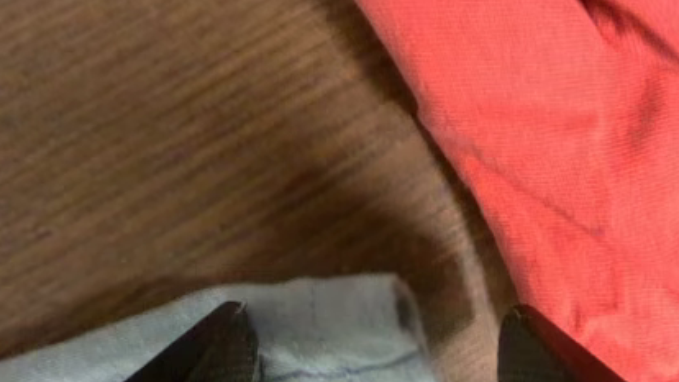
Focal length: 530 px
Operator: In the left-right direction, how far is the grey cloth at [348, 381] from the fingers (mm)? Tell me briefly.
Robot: Probably 5mm left.
